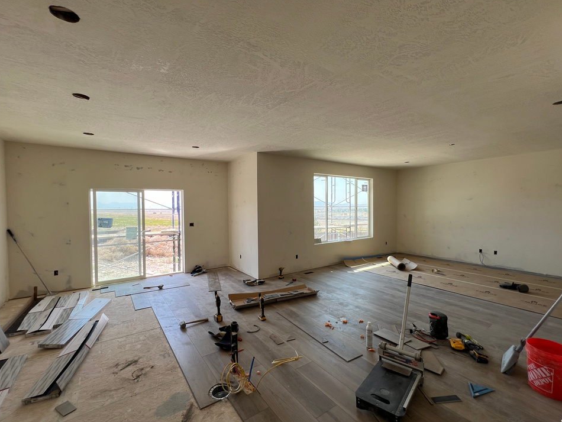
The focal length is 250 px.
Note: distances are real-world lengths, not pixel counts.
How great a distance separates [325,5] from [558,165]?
6562 millimetres

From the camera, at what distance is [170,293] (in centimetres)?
447

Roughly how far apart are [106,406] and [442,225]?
778 centimetres

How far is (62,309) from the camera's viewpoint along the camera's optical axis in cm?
375

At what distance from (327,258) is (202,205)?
11.2 ft

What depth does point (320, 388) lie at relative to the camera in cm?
211

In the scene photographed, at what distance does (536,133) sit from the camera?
392 cm

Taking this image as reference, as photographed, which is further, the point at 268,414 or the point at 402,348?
the point at 402,348

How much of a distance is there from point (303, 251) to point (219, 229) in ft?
7.11

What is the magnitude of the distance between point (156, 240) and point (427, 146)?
19.6 feet

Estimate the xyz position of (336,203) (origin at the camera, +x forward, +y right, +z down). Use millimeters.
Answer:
(7067, 1576, -203)

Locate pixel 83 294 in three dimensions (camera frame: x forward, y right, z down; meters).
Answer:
(4.42, -3.46, 1.46)

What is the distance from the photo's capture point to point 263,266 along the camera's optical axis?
5267mm

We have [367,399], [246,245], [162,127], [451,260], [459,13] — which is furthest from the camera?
[451,260]

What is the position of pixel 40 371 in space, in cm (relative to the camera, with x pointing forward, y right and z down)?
(241, -229, 153)

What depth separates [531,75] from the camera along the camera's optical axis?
2108 mm

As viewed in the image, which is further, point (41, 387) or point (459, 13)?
point (41, 387)

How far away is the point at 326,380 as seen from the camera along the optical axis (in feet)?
7.24

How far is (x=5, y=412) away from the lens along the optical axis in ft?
6.33

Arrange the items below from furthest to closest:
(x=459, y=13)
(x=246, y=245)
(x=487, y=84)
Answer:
(x=246, y=245), (x=487, y=84), (x=459, y=13)

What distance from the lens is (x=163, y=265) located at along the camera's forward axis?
5932 mm

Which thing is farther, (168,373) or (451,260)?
(451,260)

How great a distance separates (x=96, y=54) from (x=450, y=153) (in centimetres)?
617
